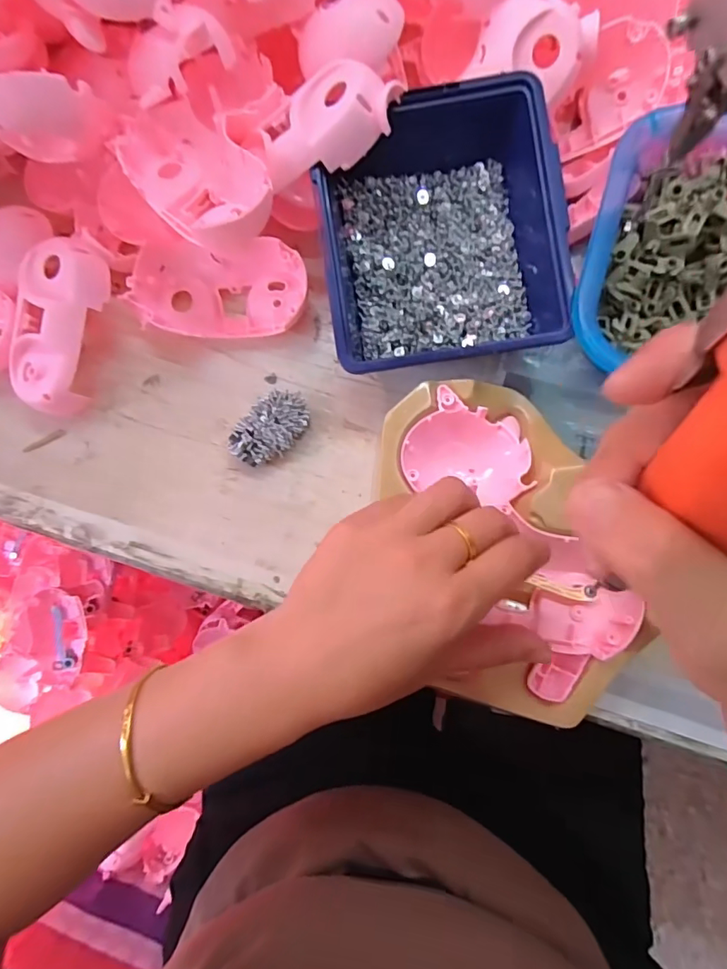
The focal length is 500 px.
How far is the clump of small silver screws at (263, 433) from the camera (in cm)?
33.3
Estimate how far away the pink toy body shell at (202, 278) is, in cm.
34.4
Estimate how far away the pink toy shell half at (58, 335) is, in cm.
33.6
